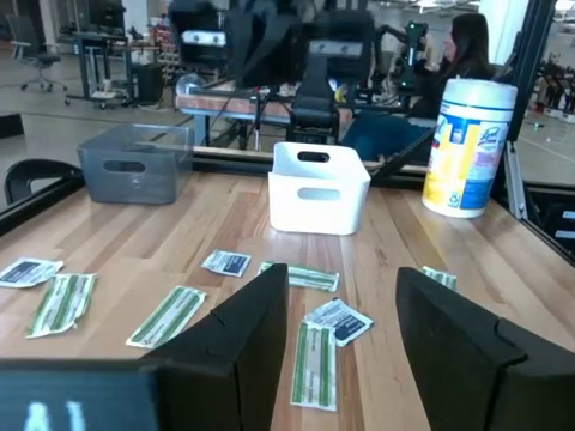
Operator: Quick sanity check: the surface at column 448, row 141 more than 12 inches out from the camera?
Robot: Yes
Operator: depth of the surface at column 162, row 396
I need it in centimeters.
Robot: 3.5
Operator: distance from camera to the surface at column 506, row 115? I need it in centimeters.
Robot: 55.6
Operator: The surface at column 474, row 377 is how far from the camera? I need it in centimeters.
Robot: 6.5
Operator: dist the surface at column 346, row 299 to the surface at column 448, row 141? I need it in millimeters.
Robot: 336
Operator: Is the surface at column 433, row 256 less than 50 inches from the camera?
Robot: Yes
